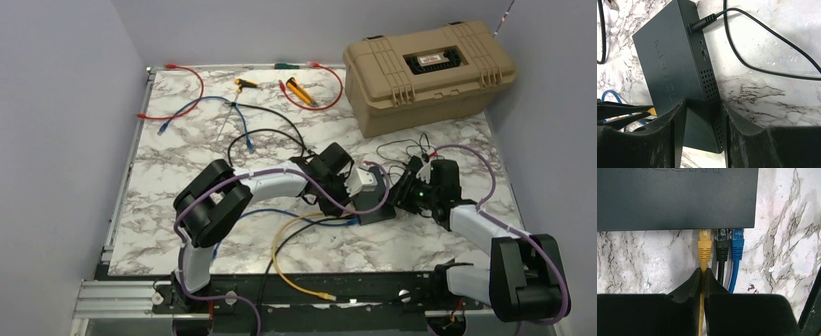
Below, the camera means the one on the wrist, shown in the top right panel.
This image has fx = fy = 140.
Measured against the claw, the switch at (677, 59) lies left.
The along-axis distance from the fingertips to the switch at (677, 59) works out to 0.032 m.
